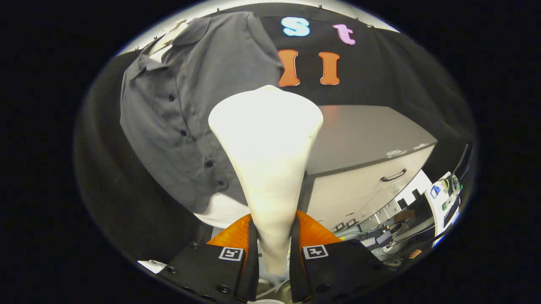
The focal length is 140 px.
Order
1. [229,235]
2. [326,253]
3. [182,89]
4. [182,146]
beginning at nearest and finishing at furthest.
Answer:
[326,253], [229,235], [182,89], [182,146]

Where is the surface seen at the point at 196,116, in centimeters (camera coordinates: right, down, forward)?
(-15.6, -9.3, 23.5)

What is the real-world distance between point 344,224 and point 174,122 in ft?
2.919

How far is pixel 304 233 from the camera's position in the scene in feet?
0.298

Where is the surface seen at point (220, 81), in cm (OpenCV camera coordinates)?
(-10.2, -16.7, 21.2)

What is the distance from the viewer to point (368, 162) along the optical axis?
194mm

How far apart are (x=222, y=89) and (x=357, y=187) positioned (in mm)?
356

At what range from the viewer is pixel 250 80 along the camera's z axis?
0.221 metres

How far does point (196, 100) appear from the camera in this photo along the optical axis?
218 mm

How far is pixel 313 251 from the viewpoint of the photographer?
0.060 metres

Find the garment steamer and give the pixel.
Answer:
[266, 160]

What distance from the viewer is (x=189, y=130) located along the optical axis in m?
0.245

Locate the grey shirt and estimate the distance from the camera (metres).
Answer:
[186,114], 0.224 metres

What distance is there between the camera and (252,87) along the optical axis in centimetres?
23.0

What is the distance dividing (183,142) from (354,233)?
4.360 feet

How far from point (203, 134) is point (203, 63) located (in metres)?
0.173

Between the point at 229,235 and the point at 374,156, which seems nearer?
the point at 229,235

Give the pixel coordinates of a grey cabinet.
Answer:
(371, 139)

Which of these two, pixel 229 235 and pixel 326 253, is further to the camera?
pixel 229 235

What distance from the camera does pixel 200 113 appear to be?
233 mm
